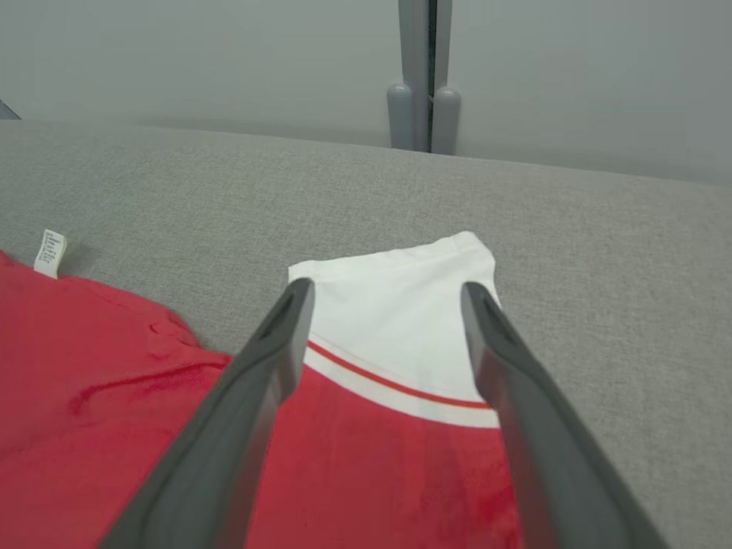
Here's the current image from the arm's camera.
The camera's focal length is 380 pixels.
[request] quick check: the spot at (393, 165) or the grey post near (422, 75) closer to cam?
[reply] the spot at (393, 165)
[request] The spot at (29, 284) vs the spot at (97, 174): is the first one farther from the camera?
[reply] no
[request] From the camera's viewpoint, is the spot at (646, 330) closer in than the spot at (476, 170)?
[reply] yes
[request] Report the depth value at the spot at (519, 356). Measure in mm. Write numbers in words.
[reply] seventy-seven millimetres
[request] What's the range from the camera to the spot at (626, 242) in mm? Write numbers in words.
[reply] two hundred thirty-eight millimetres
